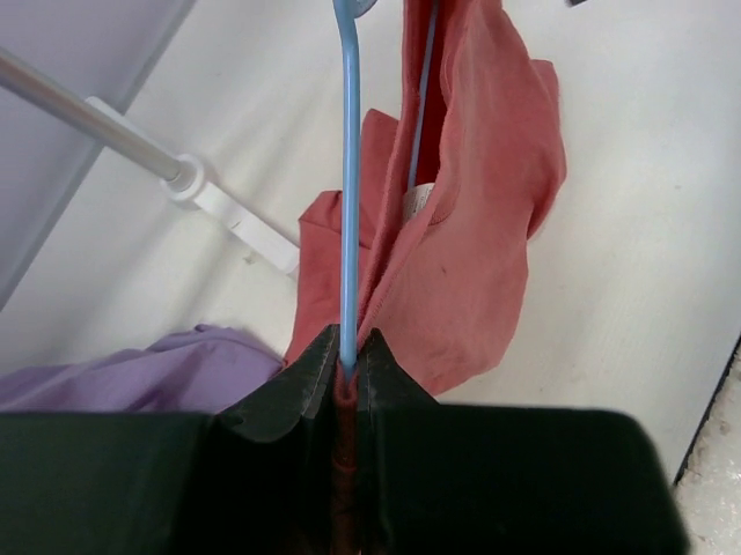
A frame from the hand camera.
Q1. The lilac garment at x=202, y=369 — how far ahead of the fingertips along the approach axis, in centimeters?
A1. 13.2 centimeters

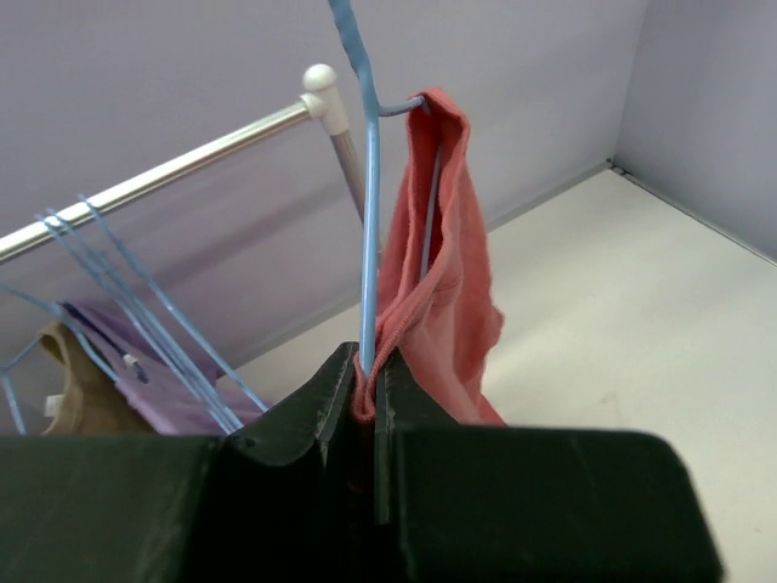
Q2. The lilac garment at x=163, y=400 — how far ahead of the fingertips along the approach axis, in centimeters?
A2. 12.9 centimeters

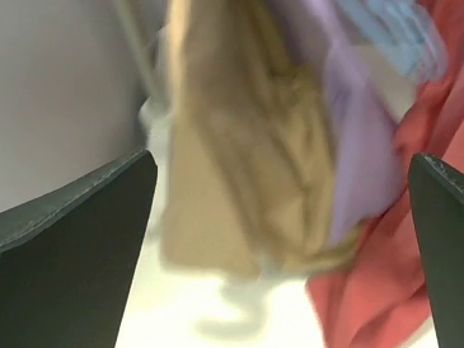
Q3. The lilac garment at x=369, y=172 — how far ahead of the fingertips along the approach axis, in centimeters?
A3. 16.1 centimeters

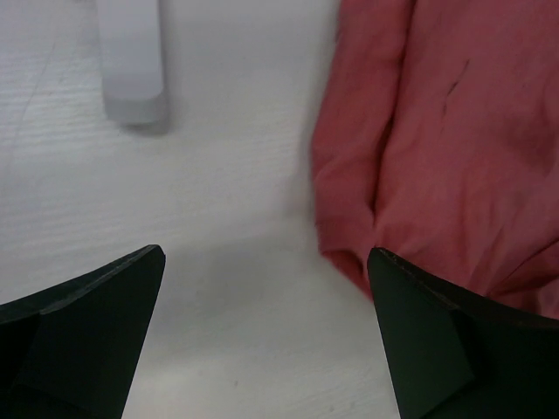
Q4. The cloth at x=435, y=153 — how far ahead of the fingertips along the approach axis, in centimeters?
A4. 9.9 centimeters

